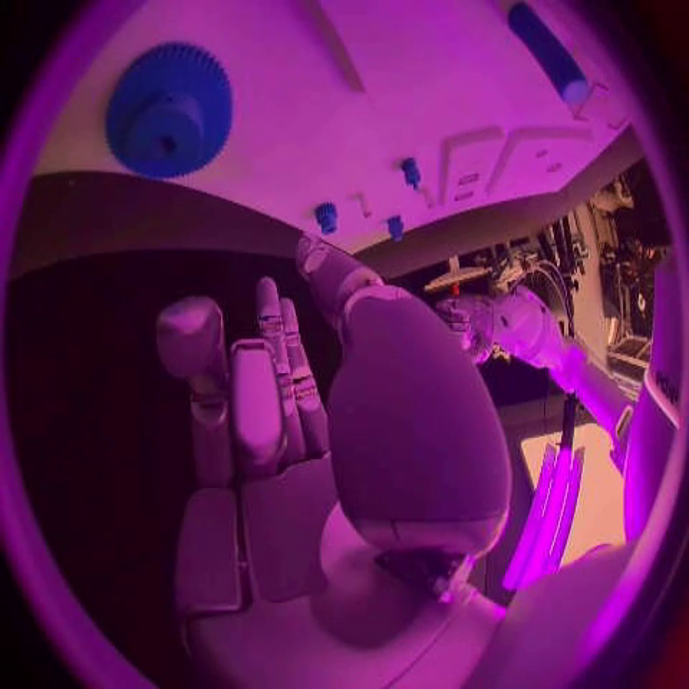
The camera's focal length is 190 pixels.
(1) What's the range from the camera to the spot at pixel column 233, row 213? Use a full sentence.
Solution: From the viewpoint of this photo, the spot at pixel column 233, row 213 is 14.1cm away.
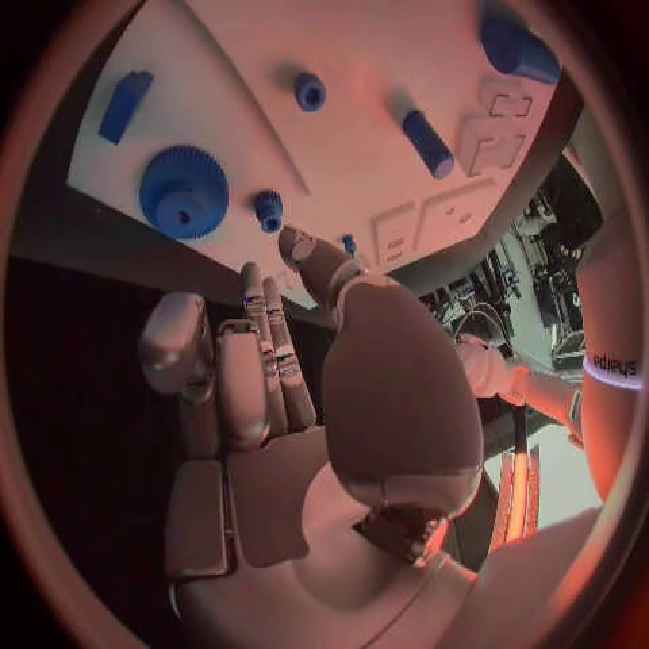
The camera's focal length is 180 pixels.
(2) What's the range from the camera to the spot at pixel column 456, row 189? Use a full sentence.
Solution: From the viewpoint of this photo, the spot at pixel column 456, row 189 is 16.1cm away.
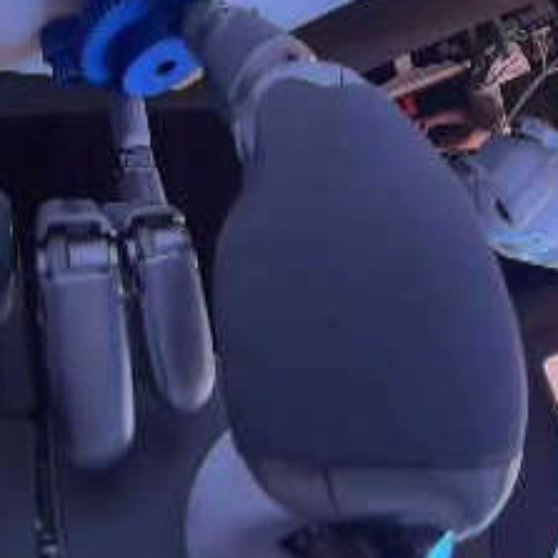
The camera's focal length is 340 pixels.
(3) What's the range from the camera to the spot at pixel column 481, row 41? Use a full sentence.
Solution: From the viewpoint of this photo, the spot at pixel column 481, row 41 is 112.9cm away.
